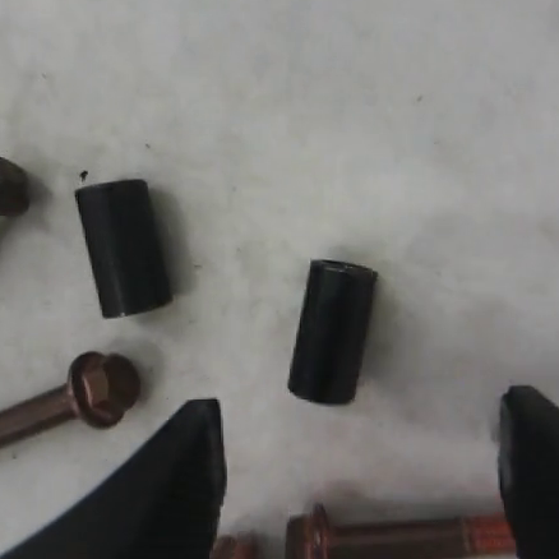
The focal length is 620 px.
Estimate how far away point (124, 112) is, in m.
0.166
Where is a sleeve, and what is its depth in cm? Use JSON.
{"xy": [333, 332], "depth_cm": 15.0}
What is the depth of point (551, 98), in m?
0.158
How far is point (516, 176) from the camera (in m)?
0.159
